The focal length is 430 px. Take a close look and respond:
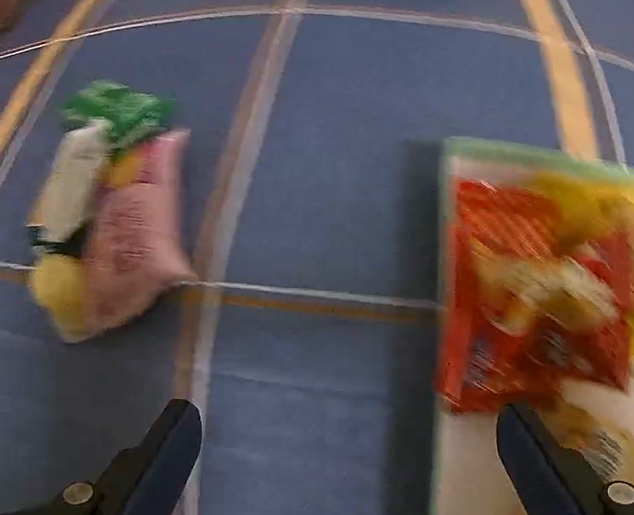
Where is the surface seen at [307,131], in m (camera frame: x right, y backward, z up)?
(-0.006, -0.246, 0.074)

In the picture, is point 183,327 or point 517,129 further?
point 517,129

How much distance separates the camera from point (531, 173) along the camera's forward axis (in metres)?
0.210

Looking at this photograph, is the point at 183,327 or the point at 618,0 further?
the point at 618,0

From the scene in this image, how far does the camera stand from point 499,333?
150 mm

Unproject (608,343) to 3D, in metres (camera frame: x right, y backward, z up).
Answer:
(0.109, -0.133, -0.031)

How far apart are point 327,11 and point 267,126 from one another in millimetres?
129

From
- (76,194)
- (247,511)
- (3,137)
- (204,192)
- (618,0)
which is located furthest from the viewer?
(618,0)

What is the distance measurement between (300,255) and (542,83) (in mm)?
210

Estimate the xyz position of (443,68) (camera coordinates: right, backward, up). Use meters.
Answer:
(0.083, -0.265, 0.130)

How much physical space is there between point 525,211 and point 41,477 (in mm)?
294

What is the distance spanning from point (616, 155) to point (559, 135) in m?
0.045

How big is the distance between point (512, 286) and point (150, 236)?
0.155 metres

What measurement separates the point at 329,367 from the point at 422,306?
0.173 ft

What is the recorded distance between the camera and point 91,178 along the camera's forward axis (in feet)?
0.645

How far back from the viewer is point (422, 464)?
0.555 ft

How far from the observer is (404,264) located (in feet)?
0.686

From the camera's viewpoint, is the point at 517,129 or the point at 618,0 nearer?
the point at 517,129

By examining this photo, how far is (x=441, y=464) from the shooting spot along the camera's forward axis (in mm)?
167

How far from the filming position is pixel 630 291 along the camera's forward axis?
0.145 m

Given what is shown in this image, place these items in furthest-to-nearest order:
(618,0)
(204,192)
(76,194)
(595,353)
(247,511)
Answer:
(618,0) > (204,192) > (76,194) > (247,511) > (595,353)

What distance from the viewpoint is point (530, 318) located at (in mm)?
145

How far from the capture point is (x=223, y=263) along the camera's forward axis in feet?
0.707
